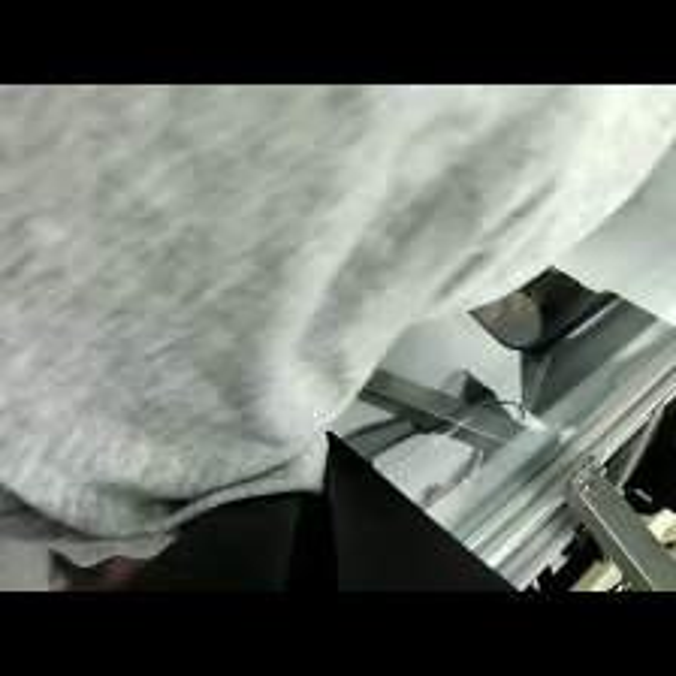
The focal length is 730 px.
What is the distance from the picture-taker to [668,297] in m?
0.456

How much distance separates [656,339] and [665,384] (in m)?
0.080

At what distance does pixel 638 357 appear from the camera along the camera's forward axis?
0.499 meters

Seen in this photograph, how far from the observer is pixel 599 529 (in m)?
0.468

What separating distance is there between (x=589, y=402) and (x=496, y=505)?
0.311 feet

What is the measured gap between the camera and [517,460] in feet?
1.456

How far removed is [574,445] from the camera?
505 millimetres

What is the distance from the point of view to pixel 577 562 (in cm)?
71.3

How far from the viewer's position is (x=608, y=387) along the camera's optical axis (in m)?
0.491

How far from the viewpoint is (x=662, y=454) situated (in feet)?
1.994

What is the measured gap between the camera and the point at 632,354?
48.3 cm

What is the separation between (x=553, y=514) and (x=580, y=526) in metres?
0.126

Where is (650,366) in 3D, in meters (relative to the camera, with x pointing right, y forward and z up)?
(0.249, 0.537, -0.012)

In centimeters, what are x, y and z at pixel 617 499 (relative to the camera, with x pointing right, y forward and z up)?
(20.3, 48.7, -10.1)

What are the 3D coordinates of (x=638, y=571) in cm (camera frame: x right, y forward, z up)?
(19.8, 44.4, -13.6)
